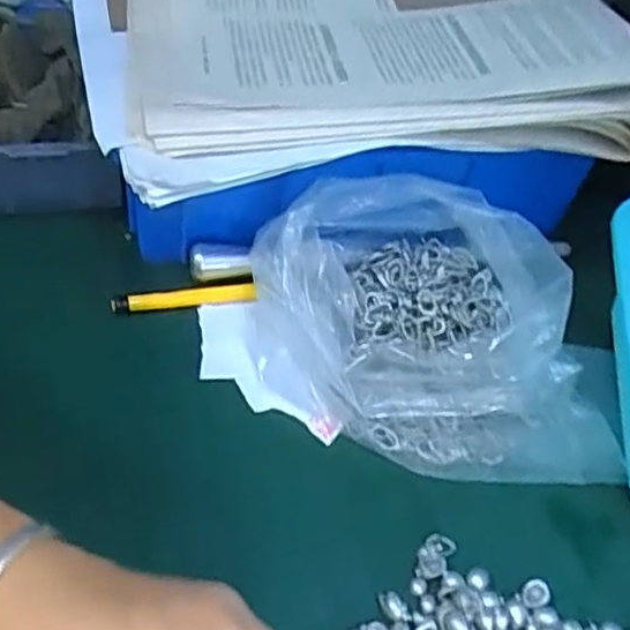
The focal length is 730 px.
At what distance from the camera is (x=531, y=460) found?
375 mm

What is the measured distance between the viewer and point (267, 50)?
1.312ft

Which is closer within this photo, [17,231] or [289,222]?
[289,222]

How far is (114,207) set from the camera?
17.80 inches

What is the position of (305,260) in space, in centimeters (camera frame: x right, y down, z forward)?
(-0.5, -2.8, 37.0)

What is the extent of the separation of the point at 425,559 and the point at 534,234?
0.600ft

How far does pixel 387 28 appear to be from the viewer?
424 mm

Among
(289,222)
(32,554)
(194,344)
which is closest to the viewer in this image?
(32,554)

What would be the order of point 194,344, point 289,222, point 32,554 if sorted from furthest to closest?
point 194,344 → point 289,222 → point 32,554

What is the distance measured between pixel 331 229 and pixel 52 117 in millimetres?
189

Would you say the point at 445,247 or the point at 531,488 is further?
the point at 445,247

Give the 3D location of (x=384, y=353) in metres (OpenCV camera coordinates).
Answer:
(0.035, 0.019, 0.372)

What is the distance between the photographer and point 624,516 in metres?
0.364

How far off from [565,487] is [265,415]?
0.503 ft

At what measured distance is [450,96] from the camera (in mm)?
370

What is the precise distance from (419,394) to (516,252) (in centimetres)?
10.4

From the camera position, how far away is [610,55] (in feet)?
1.262

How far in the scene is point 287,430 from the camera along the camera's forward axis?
37.4cm

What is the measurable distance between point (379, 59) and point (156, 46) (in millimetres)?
121

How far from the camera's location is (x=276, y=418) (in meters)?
0.377

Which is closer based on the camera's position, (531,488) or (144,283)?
(531,488)

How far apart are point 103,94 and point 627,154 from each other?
28.4 cm

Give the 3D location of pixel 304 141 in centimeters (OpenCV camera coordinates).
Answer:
(-0.5, -8.4, 35.4)
